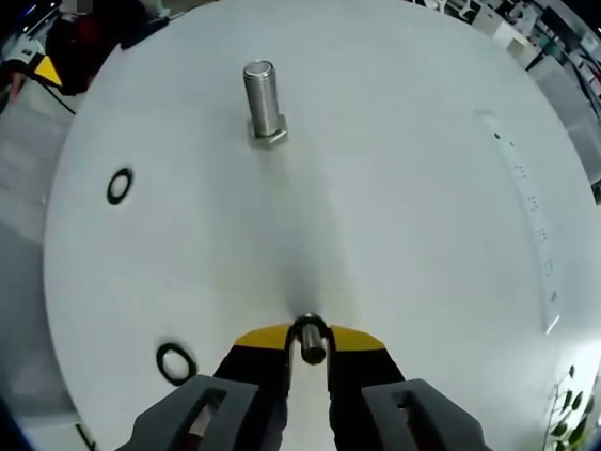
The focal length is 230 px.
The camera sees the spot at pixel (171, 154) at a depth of 16.5 cm.
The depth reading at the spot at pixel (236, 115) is 17.6 cm.
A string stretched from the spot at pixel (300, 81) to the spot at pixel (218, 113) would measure 8.5 cm.
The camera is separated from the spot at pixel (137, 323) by 12.7 cm.
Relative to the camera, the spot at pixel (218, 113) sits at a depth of 17.7 cm.
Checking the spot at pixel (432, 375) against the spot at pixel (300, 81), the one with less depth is the spot at pixel (432, 375).
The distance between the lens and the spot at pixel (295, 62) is 20.0 cm.
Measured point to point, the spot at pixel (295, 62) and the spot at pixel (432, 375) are 31.8 cm apart.
